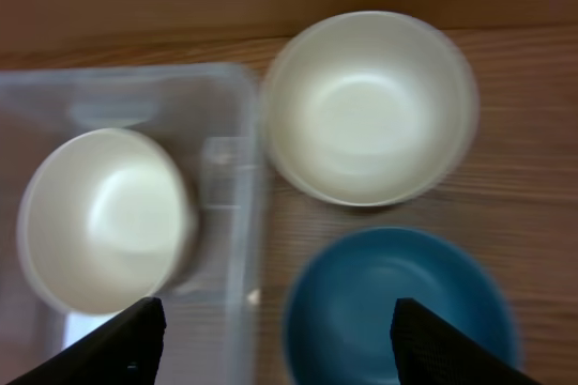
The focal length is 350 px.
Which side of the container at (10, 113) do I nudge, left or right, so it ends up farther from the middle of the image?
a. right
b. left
a
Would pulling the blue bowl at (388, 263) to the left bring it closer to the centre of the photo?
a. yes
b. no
a
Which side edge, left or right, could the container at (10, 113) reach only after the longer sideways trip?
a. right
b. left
a
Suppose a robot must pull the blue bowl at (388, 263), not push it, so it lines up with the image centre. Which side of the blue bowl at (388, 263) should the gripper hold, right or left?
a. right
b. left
b
